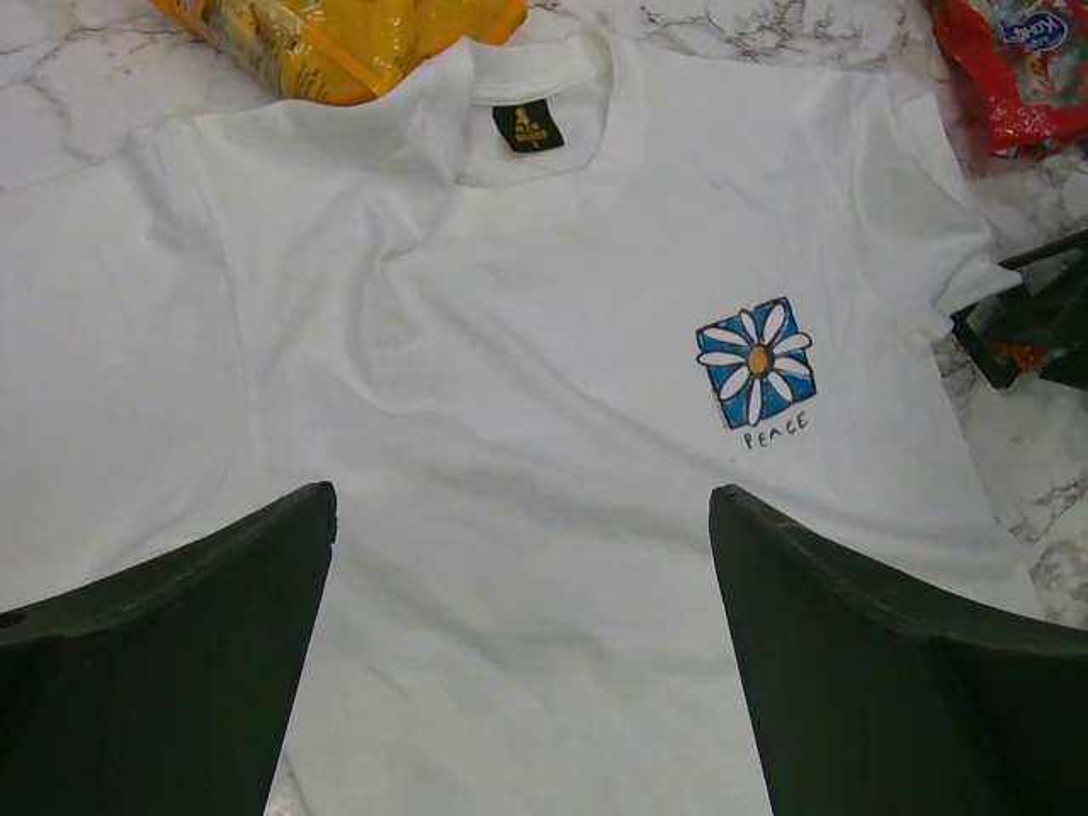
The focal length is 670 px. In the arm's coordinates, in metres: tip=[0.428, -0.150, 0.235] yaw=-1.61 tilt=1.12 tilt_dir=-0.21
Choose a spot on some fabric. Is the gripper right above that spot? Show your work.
Fabric: at (527, 352)
Where the gripper would land: (399, 534)
Gap right in the image ≈ 0.066 m
Gap up in the image ≈ 0.102 m
Image right, in the arm's axes = (cos(yaw), sin(yaw)) = (cos(-1.61), sin(-1.61)) = (-0.039, -0.999)
Image up, in the arm's axes = (-sin(yaw), cos(yaw)) = (0.999, -0.039)
Move = gap right * image right + gap up * image up = 0.066 * (-0.039, -0.999) + 0.102 * (0.999, -0.039) = (0.099, -0.070) m
New position = tip + move = (0.428, -0.150) + (0.099, -0.070) = (0.527, -0.220) m
Distance to move = sqrt(0.099^2 + (-0.070)^2) = 0.121 m
Lined up (within 0.02 m)? 0.121 >= 0.02, so no
